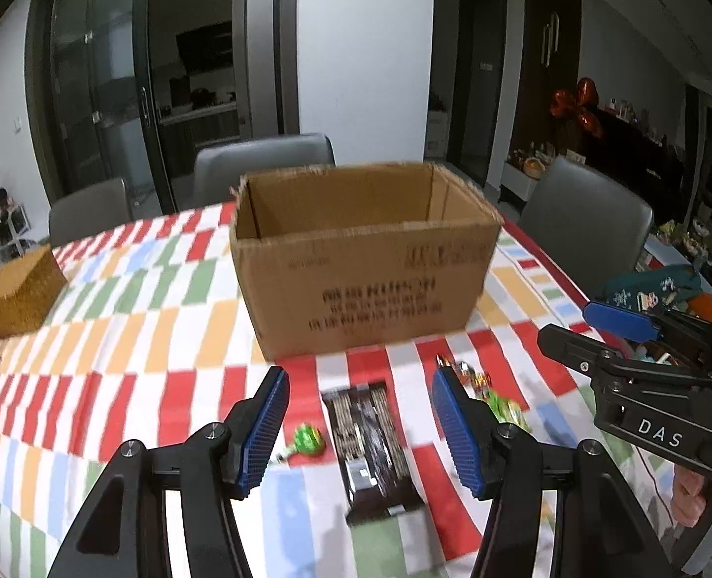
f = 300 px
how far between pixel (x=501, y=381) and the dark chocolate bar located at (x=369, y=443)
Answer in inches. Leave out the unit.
6.3
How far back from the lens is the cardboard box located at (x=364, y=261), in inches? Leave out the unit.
9.5
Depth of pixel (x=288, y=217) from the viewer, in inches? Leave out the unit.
14.0
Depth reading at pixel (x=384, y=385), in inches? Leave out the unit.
10.9
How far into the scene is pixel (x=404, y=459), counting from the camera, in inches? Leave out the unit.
8.7
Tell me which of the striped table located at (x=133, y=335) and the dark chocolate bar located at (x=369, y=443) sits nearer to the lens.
dark chocolate bar
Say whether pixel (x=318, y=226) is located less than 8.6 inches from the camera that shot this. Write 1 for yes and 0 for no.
0
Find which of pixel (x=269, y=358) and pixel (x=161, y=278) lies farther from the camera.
pixel (x=161, y=278)
